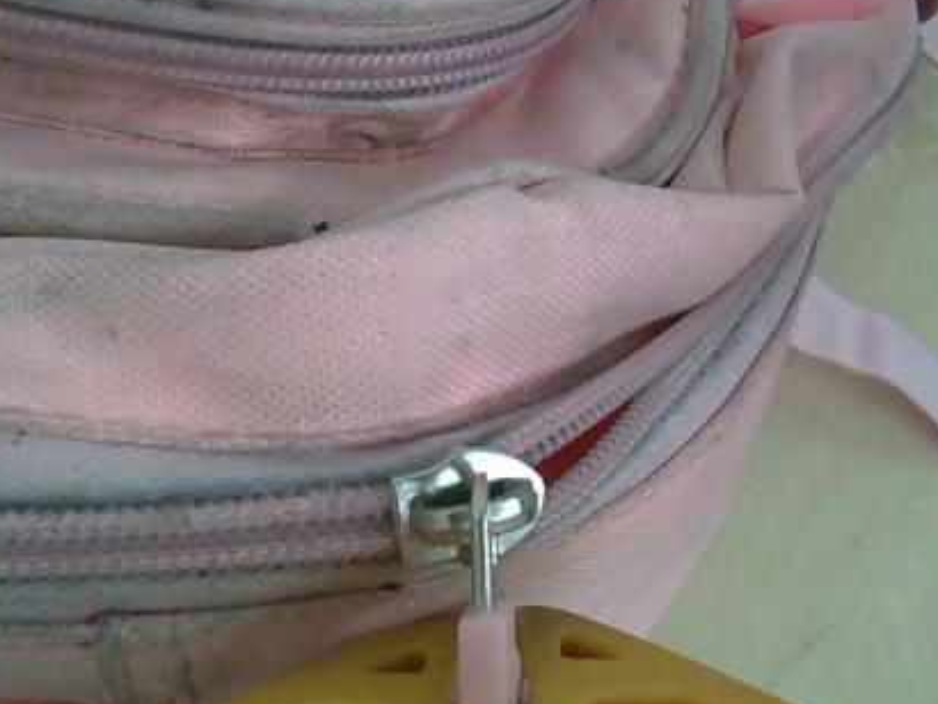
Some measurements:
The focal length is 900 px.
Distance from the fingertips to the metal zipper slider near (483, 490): 2.2 cm.
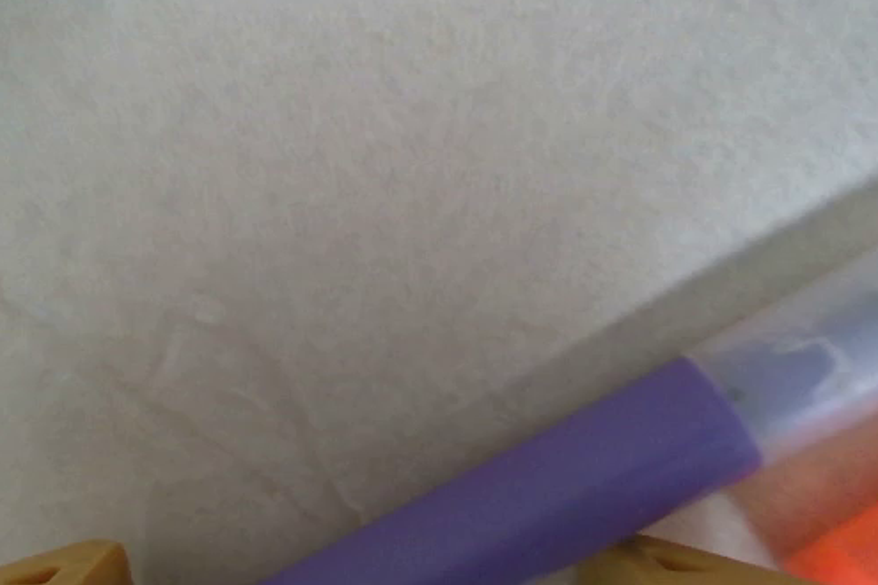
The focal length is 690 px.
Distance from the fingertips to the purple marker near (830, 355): 6.3 cm.
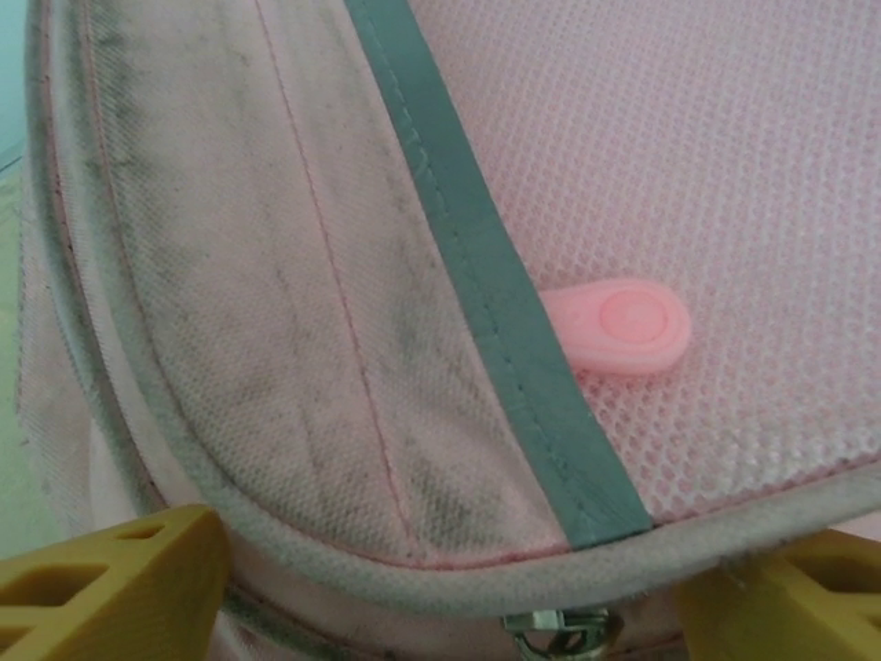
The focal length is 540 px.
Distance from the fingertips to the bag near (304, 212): 5.8 cm.
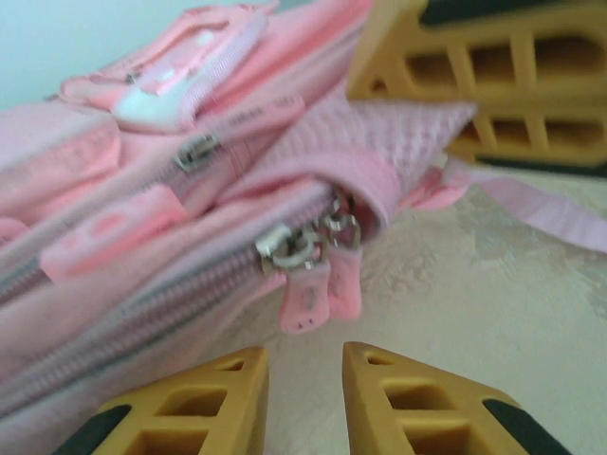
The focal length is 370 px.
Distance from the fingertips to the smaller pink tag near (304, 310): 1.5 cm.
